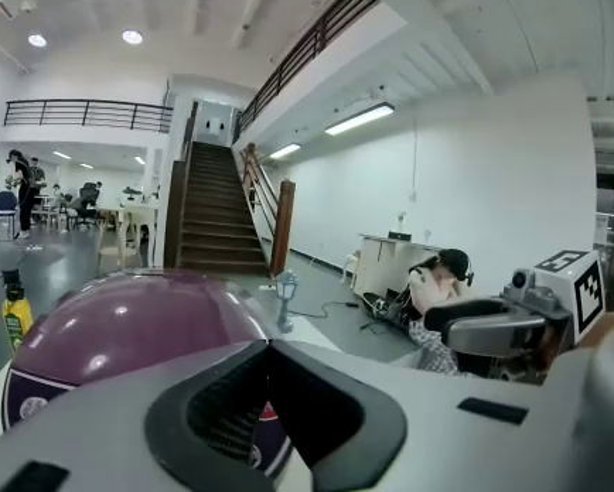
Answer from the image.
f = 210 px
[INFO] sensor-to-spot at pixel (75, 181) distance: 13.9 ft
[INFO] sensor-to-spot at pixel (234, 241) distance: 10.1 ft
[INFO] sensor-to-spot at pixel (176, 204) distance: 6.8 ft
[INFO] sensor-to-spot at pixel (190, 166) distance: 13.5 ft
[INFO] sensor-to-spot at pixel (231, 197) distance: 12.8 ft
